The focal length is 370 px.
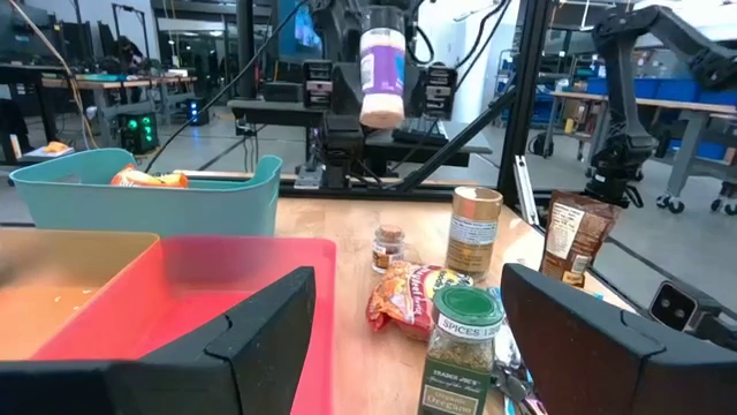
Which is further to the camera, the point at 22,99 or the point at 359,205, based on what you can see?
the point at 22,99

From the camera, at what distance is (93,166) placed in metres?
0.507

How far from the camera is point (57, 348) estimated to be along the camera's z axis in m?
0.249

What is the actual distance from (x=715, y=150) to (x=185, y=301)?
4479 millimetres

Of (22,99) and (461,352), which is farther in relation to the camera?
(22,99)

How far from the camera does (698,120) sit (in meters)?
3.257

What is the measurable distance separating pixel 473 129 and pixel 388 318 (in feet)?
1.600

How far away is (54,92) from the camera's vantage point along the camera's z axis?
3.624 metres

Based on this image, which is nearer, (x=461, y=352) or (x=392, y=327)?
(x=461, y=352)

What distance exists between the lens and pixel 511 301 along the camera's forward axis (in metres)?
0.099

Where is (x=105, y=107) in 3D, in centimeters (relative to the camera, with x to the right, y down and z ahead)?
(-283.1, -109.9, 392.4)

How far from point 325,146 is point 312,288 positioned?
653 millimetres

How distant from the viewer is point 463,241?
47.3cm

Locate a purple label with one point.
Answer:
[382, 70]

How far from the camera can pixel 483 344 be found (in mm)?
222

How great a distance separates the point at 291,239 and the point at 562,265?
323 mm

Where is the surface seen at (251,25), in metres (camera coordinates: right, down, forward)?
(-0.349, -0.539, 1.078)

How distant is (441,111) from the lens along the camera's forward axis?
459 millimetres
